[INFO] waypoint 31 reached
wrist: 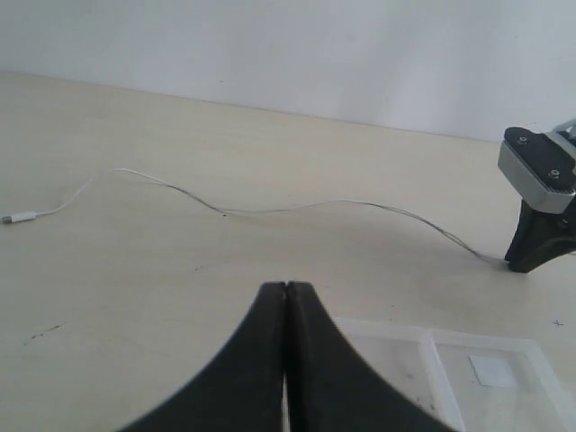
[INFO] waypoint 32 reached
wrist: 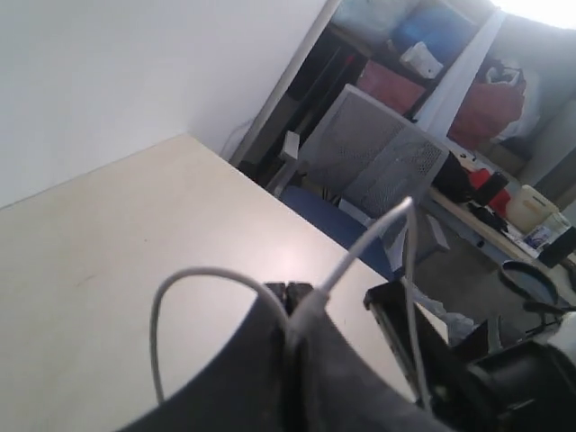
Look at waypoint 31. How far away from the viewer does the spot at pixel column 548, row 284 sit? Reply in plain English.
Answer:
Approximately 44.1 centimeters.
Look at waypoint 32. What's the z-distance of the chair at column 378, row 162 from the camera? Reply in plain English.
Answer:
Around 161.8 centimeters.
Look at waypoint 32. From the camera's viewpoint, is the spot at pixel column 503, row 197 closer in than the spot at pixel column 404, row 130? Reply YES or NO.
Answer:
NO
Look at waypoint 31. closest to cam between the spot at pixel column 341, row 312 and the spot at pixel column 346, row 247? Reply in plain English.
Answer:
It looks like the spot at pixel column 341, row 312 is nearer.
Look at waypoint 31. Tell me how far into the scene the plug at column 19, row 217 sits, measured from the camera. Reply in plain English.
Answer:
38.9 centimeters from the camera.
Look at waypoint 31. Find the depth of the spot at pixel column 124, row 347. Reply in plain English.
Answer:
Depth: 30.4 centimeters.
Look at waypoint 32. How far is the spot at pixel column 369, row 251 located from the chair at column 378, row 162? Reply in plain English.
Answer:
That's roughly 33.0 centimeters.
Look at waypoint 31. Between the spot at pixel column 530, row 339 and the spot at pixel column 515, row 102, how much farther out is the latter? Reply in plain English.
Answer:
31.7 centimeters behind.
